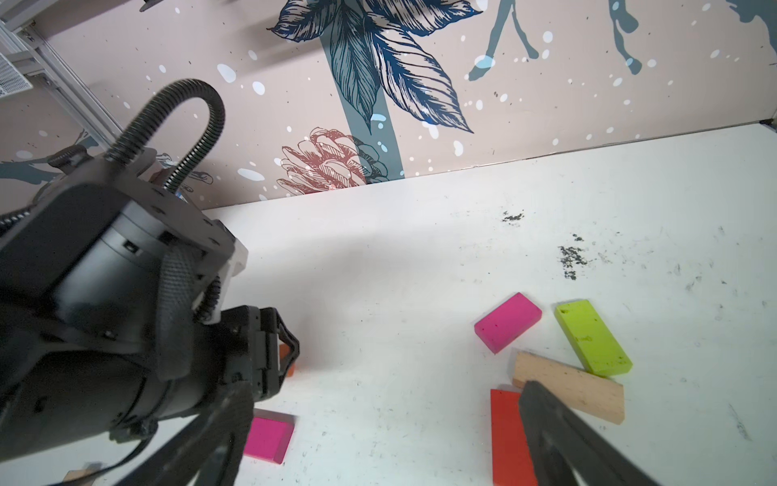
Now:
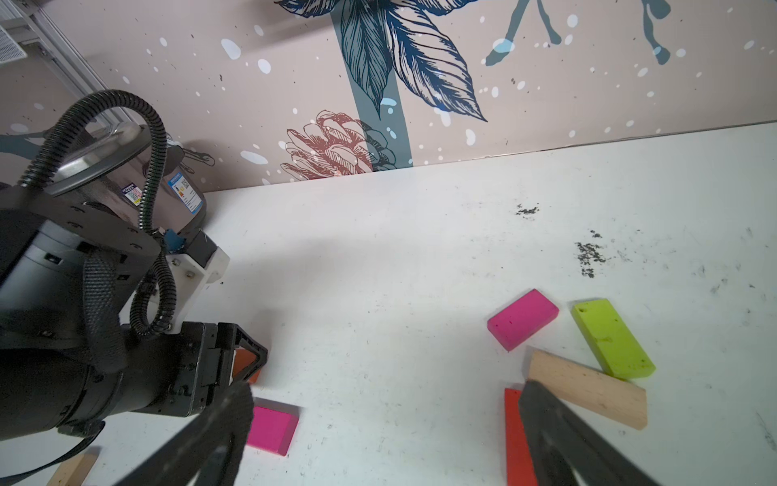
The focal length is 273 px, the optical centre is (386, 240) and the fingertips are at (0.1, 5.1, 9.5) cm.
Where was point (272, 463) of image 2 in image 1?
[268, 471]
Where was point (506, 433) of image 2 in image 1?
[492, 433]
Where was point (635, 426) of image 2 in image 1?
[613, 421]
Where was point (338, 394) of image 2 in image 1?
[331, 402]
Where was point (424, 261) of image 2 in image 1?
[415, 269]
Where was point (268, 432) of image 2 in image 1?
[265, 441]
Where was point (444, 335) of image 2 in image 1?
[434, 340]
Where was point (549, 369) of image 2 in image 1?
[533, 369]
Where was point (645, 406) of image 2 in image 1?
[622, 401]
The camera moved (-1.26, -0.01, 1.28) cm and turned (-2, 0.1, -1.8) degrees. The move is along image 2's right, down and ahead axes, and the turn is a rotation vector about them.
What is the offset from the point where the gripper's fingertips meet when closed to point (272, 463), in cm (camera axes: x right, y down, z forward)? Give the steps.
In image 1: (268, 471)
Lens distortion: small
Without the rotation = (268, 471) rotated by (2, -0.1, 1.8) degrees = (264, 452)
Shift in y = 452 - 463 = -11 px
Pixels from centre = 452 - 240 = 212 px
Depth = (focal length · move down - pixels from centre · move ahead) / shift = (273 · (-0.01) - 212 · 1.28) / (-11) = (-2.73 - 271.36) / (-11) = -274.09 / (-11) = 24.9 cm
Right of the camera ≈ -10.4 cm
Down from the camera ≈ 19.0 cm
Offset = (right, down, depth) - fingertips = (-10.4, 19.0, 24.9) - (0.1, 5.1, 9.5) = (-10.5, 13.9, 15.4) cm
Would the fingertips close on that exact spot? no
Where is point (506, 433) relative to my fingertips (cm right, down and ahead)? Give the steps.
In image 1: (492, 433)
Lens distortion: small
Without the rotation = (492, 433) rotated by (2, -0.1, 1.8) degrees = (483, 422)
Shift in x = 483 - 506 = -23 px
Pixels from centre = 483 - 386 = 97 px
Depth = (focal length · move right - pixels from centre · move ahead) / shift = (273 · (-1.26) - 97 · 1.28) / (-23) = (-343.98 - 124.16) / (-23) = -468.14 / (-23) = 20.4 cm
Right of the camera ≈ 9.0 cm
Down from the camera ≈ 13.5 cm
Offset = (right, down, depth) - fingertips = (9.0, 13.5, 20.4) - (0.1, 5.1, 9.5) = (8.9, 8.4, 10.9) cm
Would the fingertips close on that exact spot? no
